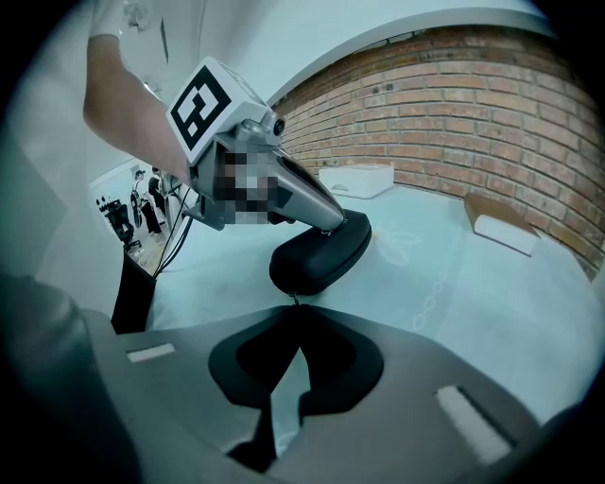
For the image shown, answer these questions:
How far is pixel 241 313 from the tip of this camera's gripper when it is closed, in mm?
71

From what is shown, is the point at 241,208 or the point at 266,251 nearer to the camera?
the point at 241,208

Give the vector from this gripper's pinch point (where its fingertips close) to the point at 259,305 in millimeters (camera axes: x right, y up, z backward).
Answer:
(-40, -22, -36)

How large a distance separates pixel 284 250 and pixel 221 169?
0.293 feet

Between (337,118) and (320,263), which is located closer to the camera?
(320,263)

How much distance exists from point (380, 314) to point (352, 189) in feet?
1.240

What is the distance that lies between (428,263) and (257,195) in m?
0.223

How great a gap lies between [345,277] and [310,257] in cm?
6.4

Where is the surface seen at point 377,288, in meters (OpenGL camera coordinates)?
(0.081, -0.057, -0.141)

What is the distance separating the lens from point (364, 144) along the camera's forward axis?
0.616 m

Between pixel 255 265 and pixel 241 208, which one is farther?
pixel 255 265

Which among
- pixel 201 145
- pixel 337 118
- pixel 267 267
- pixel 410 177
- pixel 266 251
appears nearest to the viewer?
pixel 201 145

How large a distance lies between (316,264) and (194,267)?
8.62 inches

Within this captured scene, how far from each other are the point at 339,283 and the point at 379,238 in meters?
0.119

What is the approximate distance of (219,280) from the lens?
0.181 m

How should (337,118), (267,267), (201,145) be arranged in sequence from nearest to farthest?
(201,145), (267,267), (337,118)

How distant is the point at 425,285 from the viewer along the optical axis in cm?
12.9

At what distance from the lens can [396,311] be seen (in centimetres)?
11.3

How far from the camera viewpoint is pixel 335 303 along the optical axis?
13.4 centimetres

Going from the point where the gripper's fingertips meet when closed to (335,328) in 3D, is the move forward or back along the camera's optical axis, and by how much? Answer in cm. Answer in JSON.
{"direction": "back", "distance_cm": 3.3}

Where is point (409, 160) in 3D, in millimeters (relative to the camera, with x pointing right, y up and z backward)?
(449, 322, -478)

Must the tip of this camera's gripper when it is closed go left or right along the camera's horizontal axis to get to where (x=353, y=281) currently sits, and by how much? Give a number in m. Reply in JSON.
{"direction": "right", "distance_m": 0.064}

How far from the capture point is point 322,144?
0.838 metres

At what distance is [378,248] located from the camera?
20.1 centimetres

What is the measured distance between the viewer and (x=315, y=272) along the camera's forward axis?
123 millimetres

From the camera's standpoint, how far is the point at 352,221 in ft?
0.549

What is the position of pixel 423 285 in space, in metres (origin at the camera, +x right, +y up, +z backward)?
(0.136, -0.055, -0.130)
